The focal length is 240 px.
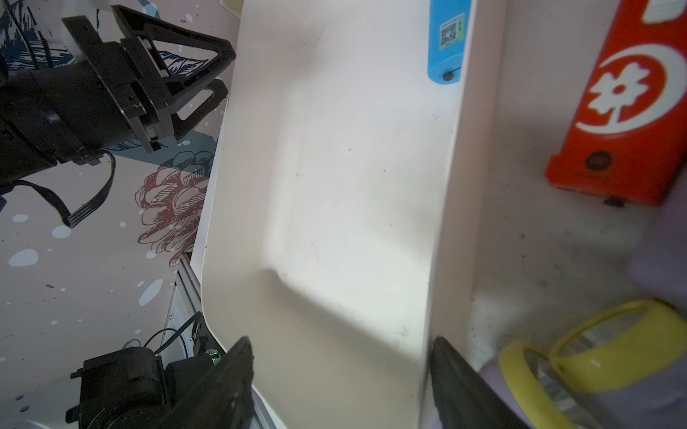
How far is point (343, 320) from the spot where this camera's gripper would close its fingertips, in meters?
0.128

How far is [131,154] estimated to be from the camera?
0.471 meters

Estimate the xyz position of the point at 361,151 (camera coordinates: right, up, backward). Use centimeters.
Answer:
(1.8, 5.2, -22.2)

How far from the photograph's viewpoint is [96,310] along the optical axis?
50.7cm

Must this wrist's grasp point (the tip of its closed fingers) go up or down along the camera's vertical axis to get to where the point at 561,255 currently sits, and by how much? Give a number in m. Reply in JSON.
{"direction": "up", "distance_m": 0.029}

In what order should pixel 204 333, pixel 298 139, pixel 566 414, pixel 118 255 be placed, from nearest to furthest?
pixel 566 414 < pixel 298 139 < pixel 204 333 < pixel 118 255

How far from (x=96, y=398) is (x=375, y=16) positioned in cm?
46.4

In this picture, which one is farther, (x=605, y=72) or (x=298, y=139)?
(x=298, y=139)

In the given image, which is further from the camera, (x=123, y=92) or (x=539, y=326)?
(x=123, y=92)

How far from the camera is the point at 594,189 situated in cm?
10.4

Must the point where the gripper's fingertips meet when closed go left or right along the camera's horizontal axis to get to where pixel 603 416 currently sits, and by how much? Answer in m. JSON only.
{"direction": "right", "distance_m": 0.095}

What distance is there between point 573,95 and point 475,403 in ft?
0.505

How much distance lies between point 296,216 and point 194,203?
0.414m

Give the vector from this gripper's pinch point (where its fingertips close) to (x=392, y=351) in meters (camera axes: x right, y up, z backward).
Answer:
(0.038, -0.048, -0.087)

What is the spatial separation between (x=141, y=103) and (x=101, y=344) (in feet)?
2.062

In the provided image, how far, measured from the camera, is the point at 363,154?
0.220 meters

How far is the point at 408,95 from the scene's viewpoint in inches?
7.65

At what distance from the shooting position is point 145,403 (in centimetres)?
27.2

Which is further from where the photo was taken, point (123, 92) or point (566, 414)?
point (123, 92)

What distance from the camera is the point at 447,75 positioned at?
164 mm

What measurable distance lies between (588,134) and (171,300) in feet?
2.440

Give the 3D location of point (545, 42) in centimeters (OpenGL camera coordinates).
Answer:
(12.0, 9.3, -14.1)

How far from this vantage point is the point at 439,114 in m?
0.175

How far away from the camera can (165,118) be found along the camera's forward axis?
0.189 meters

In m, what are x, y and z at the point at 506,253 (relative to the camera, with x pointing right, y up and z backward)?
(0.098, -0.023, -0.143)

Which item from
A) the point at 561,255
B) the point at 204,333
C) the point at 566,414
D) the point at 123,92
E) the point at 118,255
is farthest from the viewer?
the point at 118,255

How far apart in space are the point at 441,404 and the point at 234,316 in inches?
8.80
